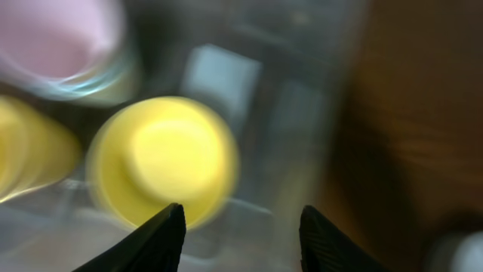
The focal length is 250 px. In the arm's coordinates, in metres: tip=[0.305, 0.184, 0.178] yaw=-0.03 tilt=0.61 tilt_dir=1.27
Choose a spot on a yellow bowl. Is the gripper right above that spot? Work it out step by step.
Yellow bowl: pixel (163, 158)
Where the gripper would land: (210, 192)
Error right in the picture ≈ -0.050 m
Error up in the picture ≈ 0.036 m
Picture right, in the arm's axes = (cos(yaw), sin(yaw)) = (cos(-0.03), sin(-0.03)) = (1.000, -0.030)
Picture up, in the arm's axes = (-sin(yaw), cos(yaw)) = (0.030, 1.000)
Move = error right × picture right + error up × picture up = -0.050 × (1.000, -0.030) + 0.036 × (0.030, 1.000) = (-0.049, 0.037) m
New position = tip + move = (0.305, 0.184) + (-0.049, 0.037) = (0.256, 0.221) m
Length of the move = √((-0.049)² + 0.037²) = 0.061 m
Lined up (within 0.02 m)? 0.061 ≥ 0.02, so no
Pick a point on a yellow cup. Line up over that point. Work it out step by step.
Yellow cup: pixel (39, 146)
Where the gripper would land: (210, 192)
Error right in the picture ≈ -0.121 m
Error up in the picture ≈ 0.036 m
Picture right, in the arm's axes = (cos(yaw), sin(yaw)) = (cos(-0.03), sin(-0.03)) = (1.000, -0.030)
Picture up, in the arm's axes = (-sin(yaw), cos(yaw)) = (0.030, 1.000)
Move = error right × picture right + error up × picture up = -0.121 × (1.000, -0.030) + 0.036 × (0.030, 1.000) = (-0.120, 0.040) m
New position = tip + move = (0.305, 0.184) + (-0.120, 0.040) = (0.185, 0.224) m
Length of the move = √((-0.120)² + 0.040²) = 0.126 m
Already lined up (within 0.02 m)? 0.126 ≥ 0.02, so no
